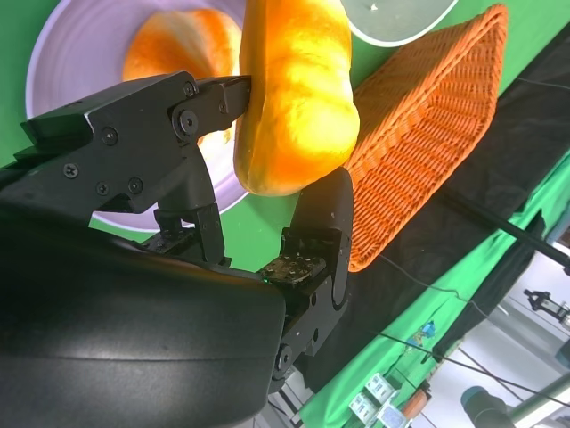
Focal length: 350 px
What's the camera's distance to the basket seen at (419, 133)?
Maybe 49.4 centimeters.
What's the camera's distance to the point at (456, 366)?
Maybe 165.7 centimeters.
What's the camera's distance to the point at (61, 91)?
Maybe 21.2 centimeters.
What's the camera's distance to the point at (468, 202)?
Maybe 87.7 centimeters.
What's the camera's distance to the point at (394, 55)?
Maybe 39.5 centimeters.
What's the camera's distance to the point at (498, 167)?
Maybe 91.8 centimeters.
